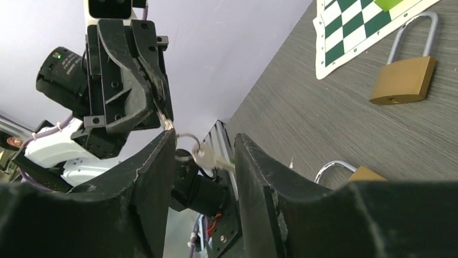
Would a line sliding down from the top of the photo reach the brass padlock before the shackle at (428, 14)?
no
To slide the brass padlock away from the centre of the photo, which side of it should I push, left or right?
left
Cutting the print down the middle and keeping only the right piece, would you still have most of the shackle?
yes
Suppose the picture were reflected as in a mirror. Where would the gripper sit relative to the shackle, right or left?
right
